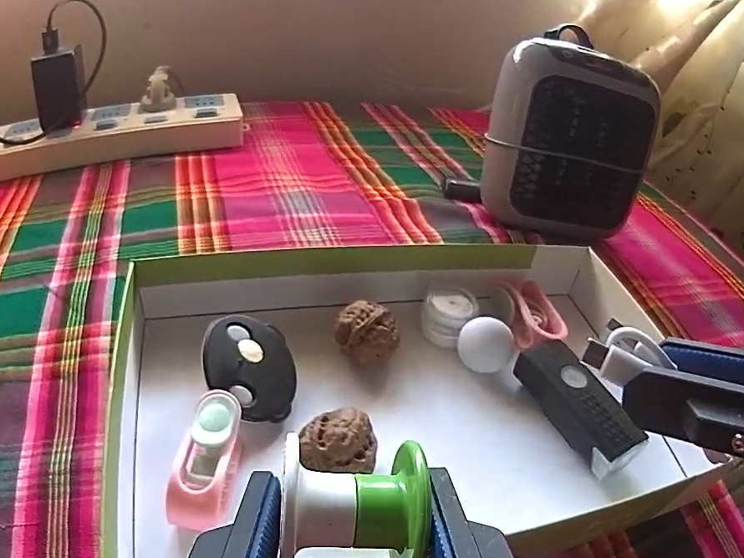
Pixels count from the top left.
Is the white ball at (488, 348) over 1.4 centimeters across?
yes
Imagine someone sliding the power strip over to the white ball. Right or left, in the image?
right
Is the power strip a place that the white ball reaches by moving closer to the camera or farther from the camera?
farther
Should the white ball go down or up in the frame in order to reach the power strip?
up
